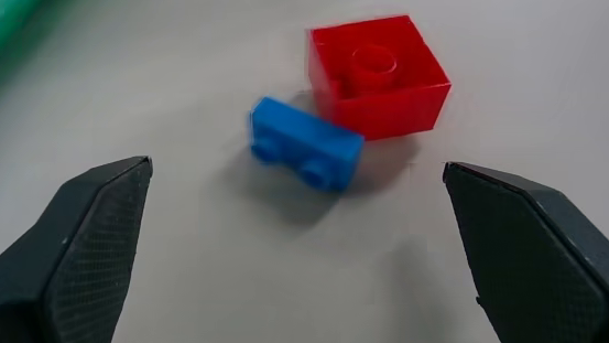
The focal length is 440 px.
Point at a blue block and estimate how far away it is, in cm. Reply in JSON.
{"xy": [306, 141], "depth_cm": 11.9}
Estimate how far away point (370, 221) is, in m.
0.117
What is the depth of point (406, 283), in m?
0.102
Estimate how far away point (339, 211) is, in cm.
12.1
